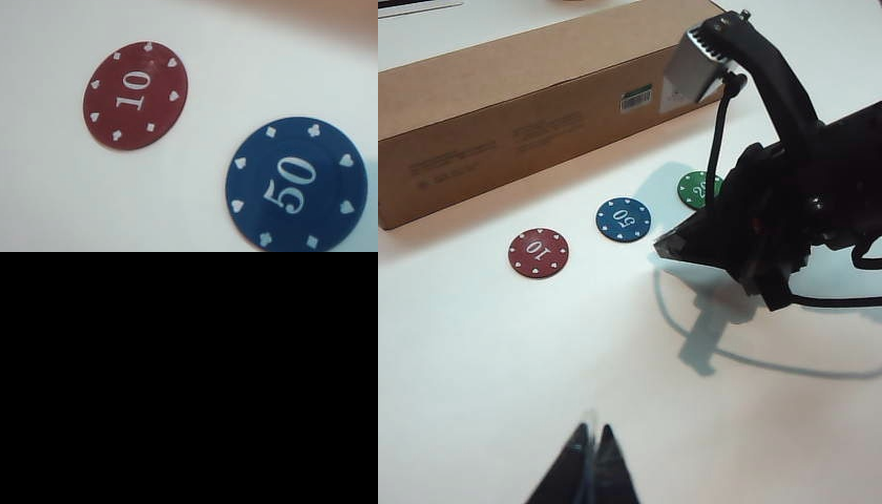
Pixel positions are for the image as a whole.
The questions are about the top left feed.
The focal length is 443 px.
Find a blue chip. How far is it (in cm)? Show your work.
Pixel: (298, 186)
Edges: (226, 187), (367, 187)
Apparent span = 367 - 226 = 141 px
Physical span ≈ 3.9 cm
Depth = focal length × physical span / apparent span = 443 × 3.9 / 141 = 12.3 cm
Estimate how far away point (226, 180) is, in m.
0.13
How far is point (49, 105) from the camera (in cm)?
16.2
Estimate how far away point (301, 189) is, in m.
0.12
